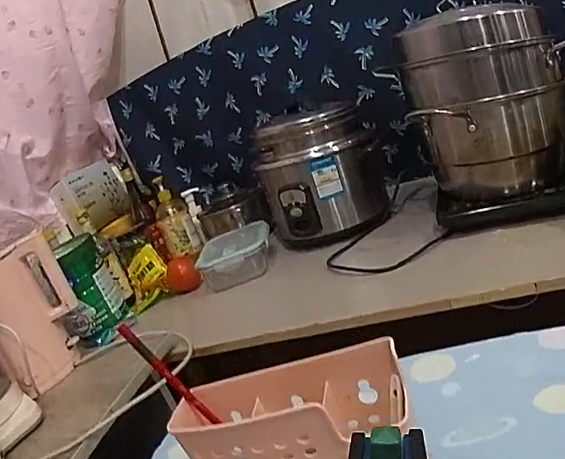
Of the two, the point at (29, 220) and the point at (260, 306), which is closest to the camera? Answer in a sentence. Of the point at (29, 220) and the point at (260, 306), the camera is closer to the point at (260, 306).
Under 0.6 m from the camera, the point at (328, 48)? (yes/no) no
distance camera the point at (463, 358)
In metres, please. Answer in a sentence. The point at (463, 358) appears at a camera distance of 0.535 m.
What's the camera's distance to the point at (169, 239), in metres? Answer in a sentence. In camera coordinates, the point at (169, 239) has a depth of 1.196 m.
